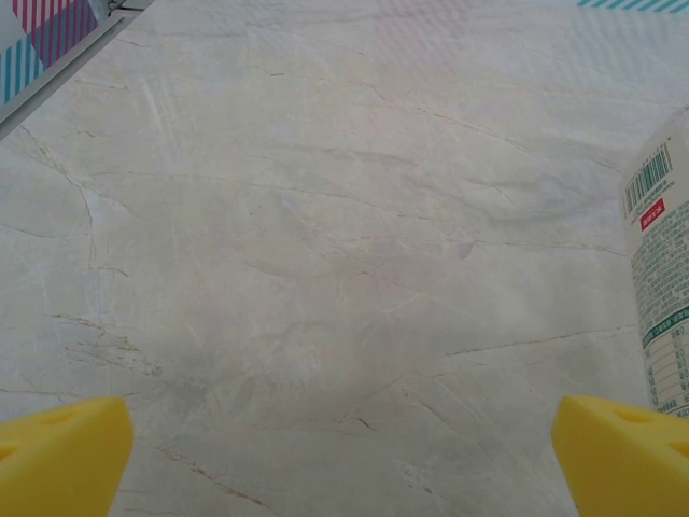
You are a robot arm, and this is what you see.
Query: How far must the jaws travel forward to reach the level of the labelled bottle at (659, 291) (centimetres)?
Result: About 4.9 centimetres along the axis.
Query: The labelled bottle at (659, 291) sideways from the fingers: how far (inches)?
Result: Just about 4.1 inches right.
